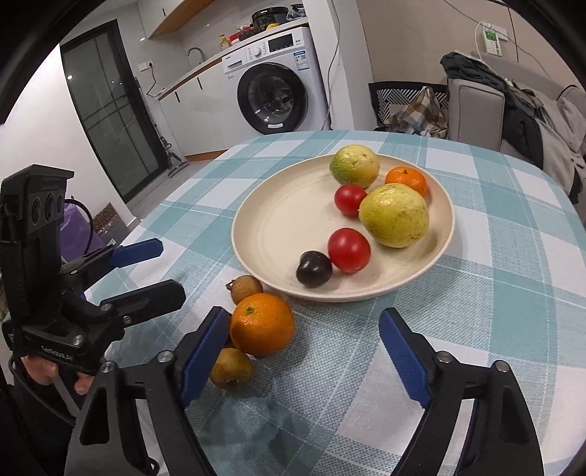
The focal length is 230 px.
To move the large yellow-green fruit at [393, 214] off the picture by the shortest route, should it be slid left or right?
[A] left
[B] right
B
Suppose the robot wants the large yellow-green fruit at [393, 214] dead centre in its view. Should it rotate the camera left or right?
[A] left
[B] right
B
